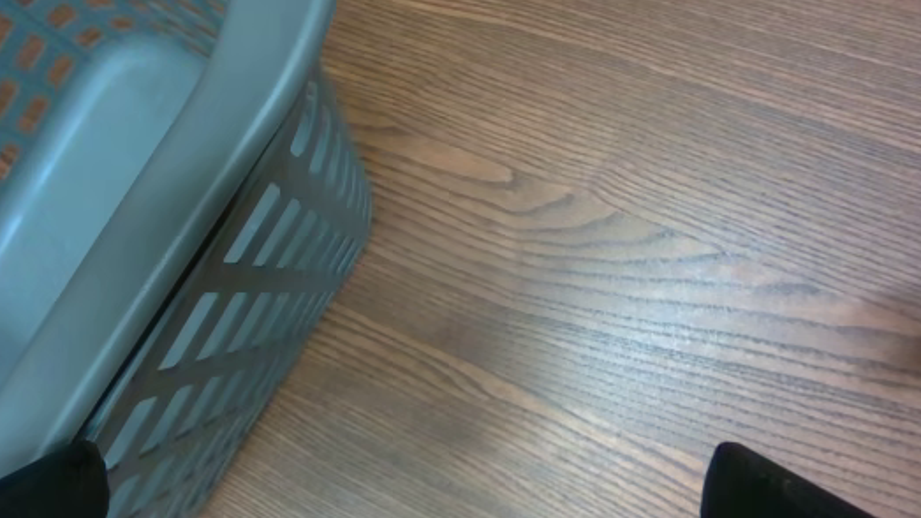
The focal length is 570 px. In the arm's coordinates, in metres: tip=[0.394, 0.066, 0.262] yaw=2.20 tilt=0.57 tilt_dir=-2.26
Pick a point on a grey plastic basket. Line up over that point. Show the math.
Grey plastic basket: pixel (101, 189)
Going straight down, the gripper lands at: (461, 368)
Error right in the picture ≈ -0.247 m
Error up in the picture ≈ 0.118 m
Picture right, in the arm's axes = (cos(yaw), sin(yaw)) = (cos(2.20), sin(2.20)) = (-0.589, 0.808)
Picture up, in the arm's axes = (-sin(yaw), cos(yaw)) = (-0.808, -0.589)
Move = error right × picture right + error up × picture up = -0.247 × (-0.589, 0.808) + 0.118 × (-0.808, -0.589) = (0.050, -0.269) m
New position = tip + move = (0.394, 0.066) + (0.050, -0.269) = (0.444, -0.203) m
Length of the move = √(0.050² + (-0.269)²) = 0.274 m
Lined up already (within 0.02 m)? 0.274 ≥ 0.02, so no
